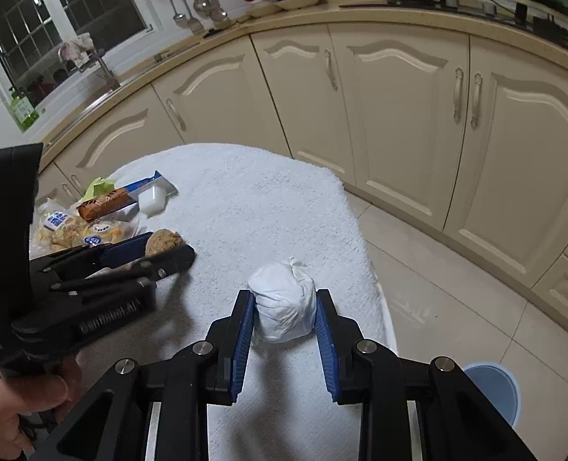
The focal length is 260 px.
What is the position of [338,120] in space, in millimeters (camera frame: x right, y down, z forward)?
(191, -383, 841)

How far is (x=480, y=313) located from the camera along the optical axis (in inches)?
26.22

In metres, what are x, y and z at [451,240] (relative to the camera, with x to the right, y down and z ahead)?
(0.601, 0.037, 0.807)

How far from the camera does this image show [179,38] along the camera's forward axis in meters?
1.069

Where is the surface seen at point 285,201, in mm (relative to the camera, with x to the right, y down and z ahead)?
(1, -22, 196)

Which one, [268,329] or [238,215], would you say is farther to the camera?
[238,215]

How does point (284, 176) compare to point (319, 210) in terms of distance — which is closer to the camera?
point (319, 210)

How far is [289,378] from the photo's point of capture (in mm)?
115

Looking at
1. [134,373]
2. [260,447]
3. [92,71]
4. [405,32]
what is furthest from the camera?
[92,71]

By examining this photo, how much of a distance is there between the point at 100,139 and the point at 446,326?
1.292 metres

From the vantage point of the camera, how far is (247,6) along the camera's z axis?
1.126 m

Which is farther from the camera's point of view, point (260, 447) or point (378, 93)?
point (378, 93)

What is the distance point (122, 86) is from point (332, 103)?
0.738 meters

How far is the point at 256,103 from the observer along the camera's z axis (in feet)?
3.285

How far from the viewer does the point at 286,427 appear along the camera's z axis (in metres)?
0.099

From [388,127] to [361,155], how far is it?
0.195m

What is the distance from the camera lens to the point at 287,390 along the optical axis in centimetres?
11.1

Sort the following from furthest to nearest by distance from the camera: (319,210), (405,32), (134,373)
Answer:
(405,32) → (319,210) → (134,373)

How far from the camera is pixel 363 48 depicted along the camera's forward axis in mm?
547

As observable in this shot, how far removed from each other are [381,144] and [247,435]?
84.5 centimetres

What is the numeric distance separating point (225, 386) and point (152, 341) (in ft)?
0.381

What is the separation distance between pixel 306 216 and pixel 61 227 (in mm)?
248

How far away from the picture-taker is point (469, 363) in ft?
1.929
